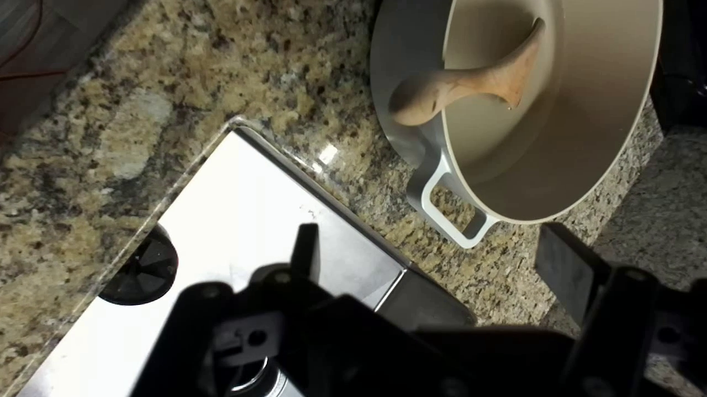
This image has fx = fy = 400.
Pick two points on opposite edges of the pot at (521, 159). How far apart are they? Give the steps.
Physical size ≈ 23.4 cm
Edge pixels: (380, 124), (635, 124)
Size in pixels = 635 − 380 = 255 px
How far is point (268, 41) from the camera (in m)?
0.29
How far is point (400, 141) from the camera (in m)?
0.33
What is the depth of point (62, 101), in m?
0.24
